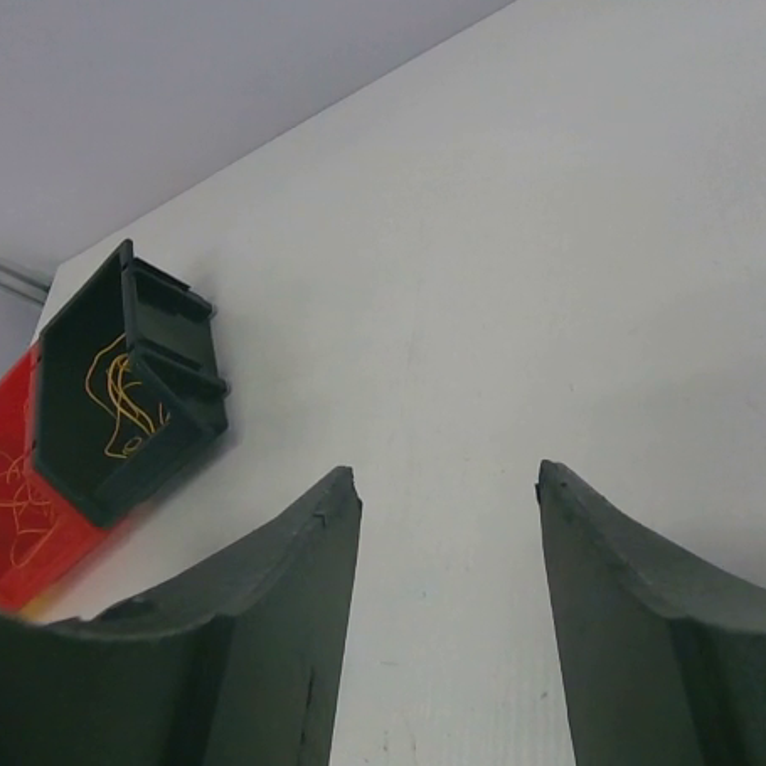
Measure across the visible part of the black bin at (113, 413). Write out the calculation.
Real span: about 17.2 cm
Edges: (44, 476), (205, 302)
Span in the image = sqrt((205 - 44)^2 + (476 - 302)^2) = 237 px
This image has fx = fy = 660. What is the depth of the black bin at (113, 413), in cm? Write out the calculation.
Depth = focal length * real span / span in the image = 660 * 17.2 / 237 = 47.9 cm
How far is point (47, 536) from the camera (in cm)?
46.3
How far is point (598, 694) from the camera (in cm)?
9.3
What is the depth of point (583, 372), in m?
0.315
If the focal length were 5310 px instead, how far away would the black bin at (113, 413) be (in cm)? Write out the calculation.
Depth = focal length * real span / span in the image = 5310 * 17.2 / 237 = 385.4 cm
